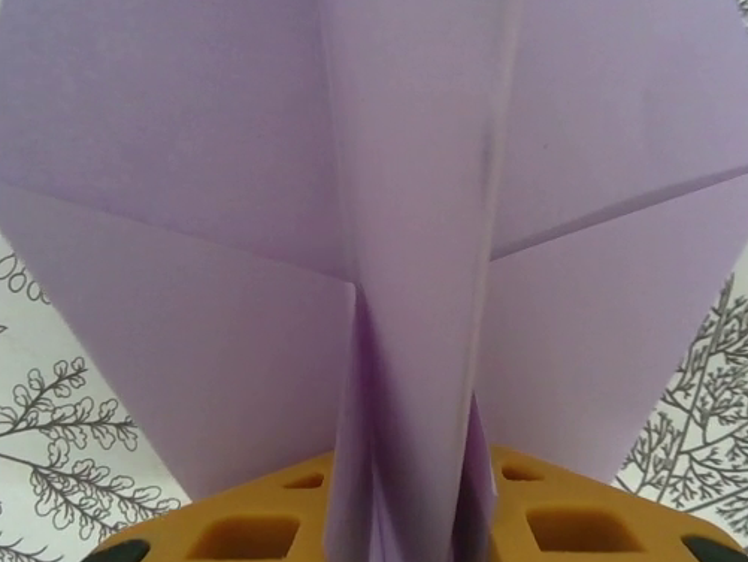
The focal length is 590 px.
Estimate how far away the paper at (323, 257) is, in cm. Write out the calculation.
Actual size ≈ 11.3 cm
Opposite edges: (23, 257), (735, 257)
Size in pixels = 735 − 23 = 712 px
Depth = focal length × actual size ÷ size in pixels = 590 × 11.3 ÷ 712 = 9.4 cm
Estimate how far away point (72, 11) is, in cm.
7.7
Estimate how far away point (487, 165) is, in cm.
9.4
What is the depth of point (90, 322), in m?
0.090
